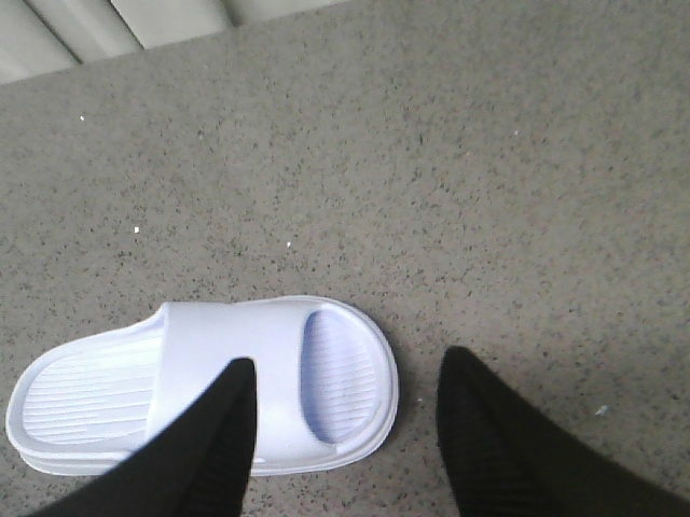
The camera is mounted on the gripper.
Which way must you shift to be aligned with the slipper near (92, 401): left or right? Answer in JSON.

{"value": "left"}

How far ahead of your fingertips is the slipper near (92, 401), counting only the way the gripper faces? [m] Answer in JSON.

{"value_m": 0.168}

My hand camera: how far up or down to the slipper near (92, 401) from my aim? [m] Answer in JSON. Count up as positive.

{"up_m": -0.126}

